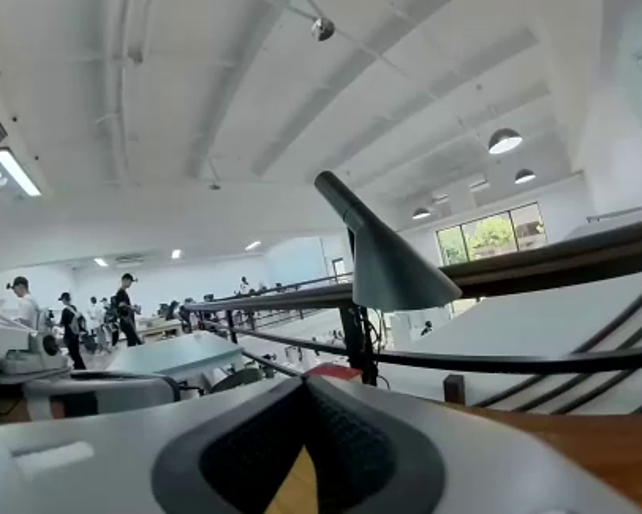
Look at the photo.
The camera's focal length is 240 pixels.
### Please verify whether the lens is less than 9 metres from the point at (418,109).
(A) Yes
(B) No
(A) Yes

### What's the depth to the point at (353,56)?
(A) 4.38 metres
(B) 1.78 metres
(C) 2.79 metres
(C) 2.79 metres

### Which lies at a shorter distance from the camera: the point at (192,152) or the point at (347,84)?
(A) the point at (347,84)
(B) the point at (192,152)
(A) the point at (347,84)

